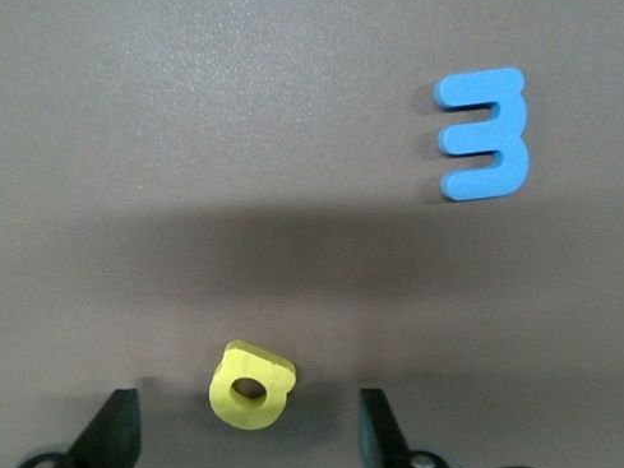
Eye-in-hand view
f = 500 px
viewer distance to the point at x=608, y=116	6.0 inches
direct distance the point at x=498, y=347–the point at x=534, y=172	2.2 inches
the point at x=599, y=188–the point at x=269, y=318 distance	4.3 inches
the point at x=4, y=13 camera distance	5.5 inches
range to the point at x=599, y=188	6.1 inches
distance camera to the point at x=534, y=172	6.1 inches
